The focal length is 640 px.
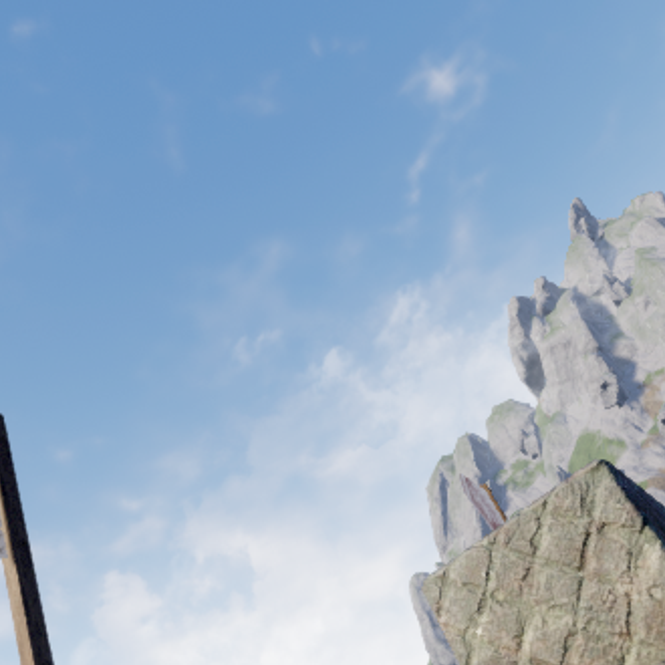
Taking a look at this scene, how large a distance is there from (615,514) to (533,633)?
788 mm

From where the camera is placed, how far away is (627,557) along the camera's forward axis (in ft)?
9.92

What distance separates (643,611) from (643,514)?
474mm

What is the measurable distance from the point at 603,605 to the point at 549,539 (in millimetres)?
430

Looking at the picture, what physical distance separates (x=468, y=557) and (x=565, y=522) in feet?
2.03

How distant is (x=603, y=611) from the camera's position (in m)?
3.02

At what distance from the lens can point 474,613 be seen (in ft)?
11.3

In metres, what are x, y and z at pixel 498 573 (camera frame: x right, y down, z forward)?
(0.94, 1.38, 3.43)

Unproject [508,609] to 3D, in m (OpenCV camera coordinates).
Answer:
(0.98, 1.55, 3.34)

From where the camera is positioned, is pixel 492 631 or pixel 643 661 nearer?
pixel 643 661

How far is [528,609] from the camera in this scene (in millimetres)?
3266

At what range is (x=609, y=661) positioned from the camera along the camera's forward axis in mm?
2939

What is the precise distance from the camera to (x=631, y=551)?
3022 millimetres

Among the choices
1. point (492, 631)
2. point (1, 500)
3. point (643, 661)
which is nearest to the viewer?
point (643, 661)

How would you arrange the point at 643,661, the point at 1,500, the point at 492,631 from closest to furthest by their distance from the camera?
1. the point at 643,661
2. the point at 492,631
3. the point at 1,500

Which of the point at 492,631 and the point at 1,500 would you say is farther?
the point at 1,500

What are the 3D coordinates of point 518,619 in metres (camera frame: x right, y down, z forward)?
(1.03, 1.59, 3.28)

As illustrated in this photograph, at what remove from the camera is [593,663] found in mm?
2983

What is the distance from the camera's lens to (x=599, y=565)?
122 inches

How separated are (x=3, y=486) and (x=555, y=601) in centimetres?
523

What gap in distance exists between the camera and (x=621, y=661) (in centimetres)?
290

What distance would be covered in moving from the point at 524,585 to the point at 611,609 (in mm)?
472
